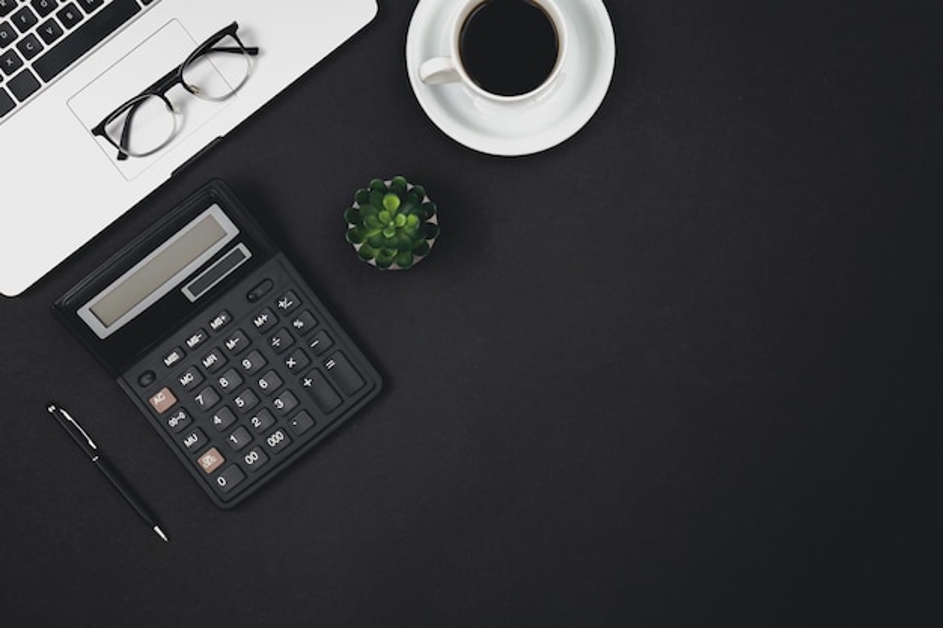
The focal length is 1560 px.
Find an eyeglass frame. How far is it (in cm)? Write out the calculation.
Position in the image: (169, 85)
Opposite edges: (106, 140), (240, 39)
Apparent size = √((240 - 106)² + (140 - 39)²) = 168 px
Physical size ≈ 12.6 cm
Depth = focal length · physical size / apparent size = 1560 · 12.6 / 168 = 117.0 cm
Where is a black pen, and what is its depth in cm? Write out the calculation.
Position in the image: (103, 464)
Opposite edges: (50, 402), (166, 541)
Apparent size = √((166 - 50)² + (541 - 402)²) = 181 px
Physical size ≈ 13.9 cm
Depth = focal length · physical size / apparent size = 1560 · 13.9 / 181 = 119.8 cm
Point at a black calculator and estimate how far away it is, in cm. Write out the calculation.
Position in the image: (222, 345)
Opposite edges: (131, 243), (309, 448)
Apparent size = √((309 - 131)² + (448 - 243)²) = 271 px
Physical size ≈ 20.5 cm
Depth = focal length · physical size / apparent size = 1560 · 20.5 / 271 = 118.0 cm
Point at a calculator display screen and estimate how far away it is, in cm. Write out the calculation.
Position in the image: (158, 271)
Opposite edges: (89, 326), (228, 217)
Apparent size = √((228 - 89)² + (326 - 217)²) = 177 px
Physical size ≈ 13.1 cm
Depth = focal length · physical size / apparent size = 1560 · 13.1 / 177 = 115.5 cm
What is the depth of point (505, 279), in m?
1.212
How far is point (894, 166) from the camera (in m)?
1.206
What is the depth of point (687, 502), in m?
1.219
